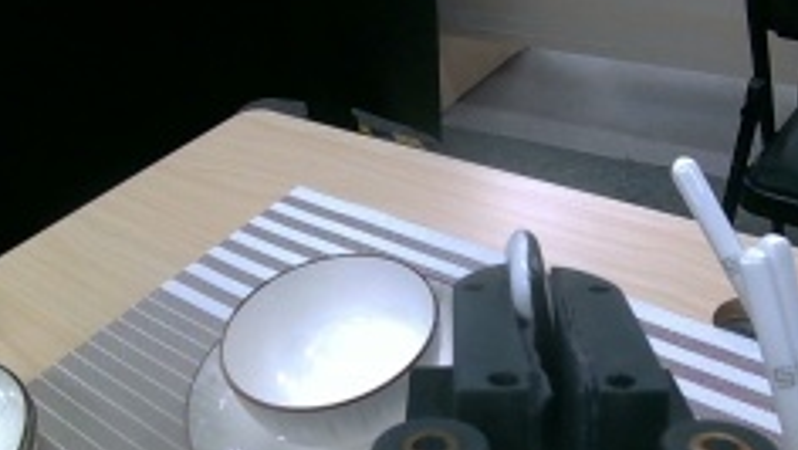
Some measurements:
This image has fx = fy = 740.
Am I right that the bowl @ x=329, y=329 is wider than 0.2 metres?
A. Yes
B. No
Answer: B
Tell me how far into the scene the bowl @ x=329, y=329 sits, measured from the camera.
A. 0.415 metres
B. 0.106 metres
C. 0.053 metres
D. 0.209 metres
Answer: A
